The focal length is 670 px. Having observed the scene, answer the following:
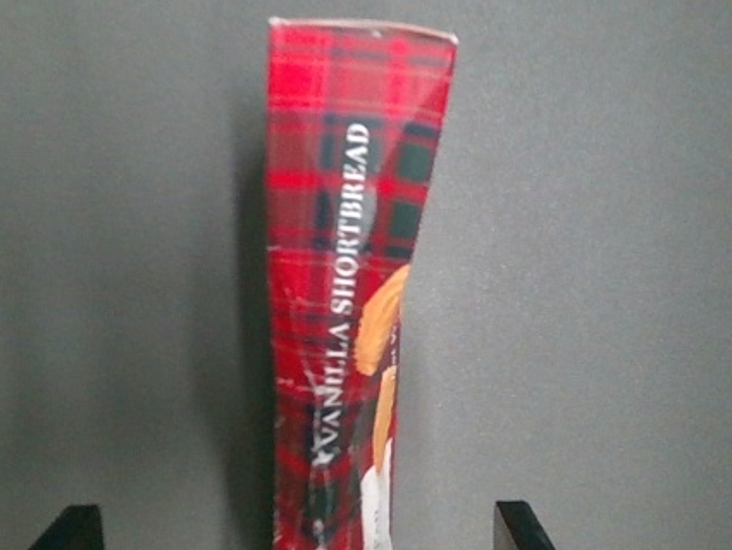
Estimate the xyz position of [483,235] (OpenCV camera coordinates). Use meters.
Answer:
(0.044, -0.015, 0.256)

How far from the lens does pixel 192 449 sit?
252 millimetres

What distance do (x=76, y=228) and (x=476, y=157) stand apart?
0.495 feet

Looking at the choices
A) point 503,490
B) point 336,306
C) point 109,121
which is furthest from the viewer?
point 503,490

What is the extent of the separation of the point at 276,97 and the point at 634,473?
0.211 metres

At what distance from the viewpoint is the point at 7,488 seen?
24.7cm

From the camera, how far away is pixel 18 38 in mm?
237

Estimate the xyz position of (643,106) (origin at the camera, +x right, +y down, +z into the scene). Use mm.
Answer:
(105, -64, 258)

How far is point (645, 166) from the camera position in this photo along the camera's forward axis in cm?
26.0

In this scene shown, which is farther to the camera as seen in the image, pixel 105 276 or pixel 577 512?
pixel 577 512

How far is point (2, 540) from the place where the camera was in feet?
0.812

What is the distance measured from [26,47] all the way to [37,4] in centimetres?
1.6

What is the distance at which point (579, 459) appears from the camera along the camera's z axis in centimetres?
26.5

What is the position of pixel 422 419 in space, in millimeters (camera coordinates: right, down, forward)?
(22, 56, 259)

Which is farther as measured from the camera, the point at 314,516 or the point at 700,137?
the point at 700,137

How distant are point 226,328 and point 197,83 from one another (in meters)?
0.090

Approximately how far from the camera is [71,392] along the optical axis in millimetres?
246

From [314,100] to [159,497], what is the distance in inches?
6.99

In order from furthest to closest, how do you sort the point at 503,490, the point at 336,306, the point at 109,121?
the point at 503,490
the point at 109,121
the point at 336,306

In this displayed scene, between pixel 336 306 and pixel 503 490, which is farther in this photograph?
pixel 503 490

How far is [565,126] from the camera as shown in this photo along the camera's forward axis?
25.6 cm

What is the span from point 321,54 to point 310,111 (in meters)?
0.013

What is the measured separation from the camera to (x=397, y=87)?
0.475 ft
